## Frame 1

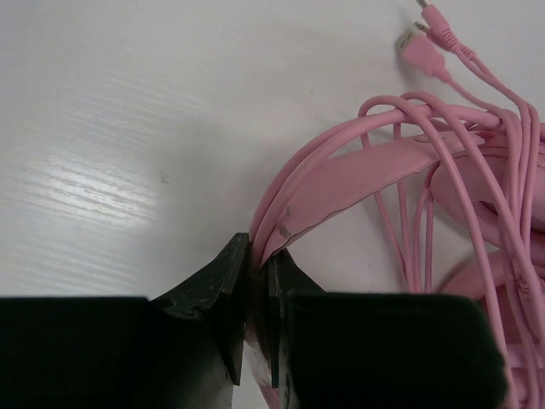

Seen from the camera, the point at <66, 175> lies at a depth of eighteen centimetres.
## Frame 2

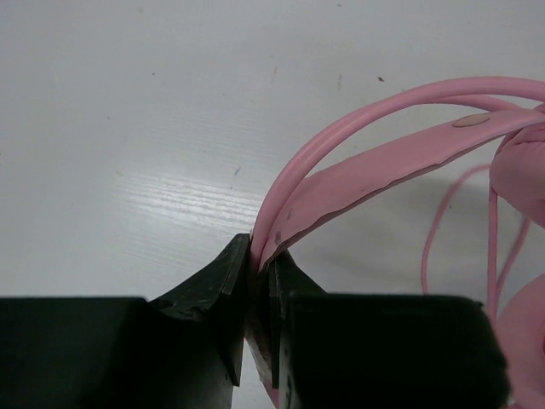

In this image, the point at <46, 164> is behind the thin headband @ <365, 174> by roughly twenty-one centimetres.
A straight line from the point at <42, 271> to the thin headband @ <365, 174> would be thirty-four centimetres long.
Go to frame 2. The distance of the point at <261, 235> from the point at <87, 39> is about thirty-four centimetres.
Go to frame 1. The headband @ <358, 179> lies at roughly twelve centimetres from the camera.
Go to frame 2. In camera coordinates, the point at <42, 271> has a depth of thirty-two centimetres.
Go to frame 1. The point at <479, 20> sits twenty-five centimetres from the camera.
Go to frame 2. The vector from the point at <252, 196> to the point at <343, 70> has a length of fifteen centimetres.
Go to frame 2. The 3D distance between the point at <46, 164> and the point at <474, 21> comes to forty-five centimetres.
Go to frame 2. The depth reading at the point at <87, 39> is thirty-four centimetres.
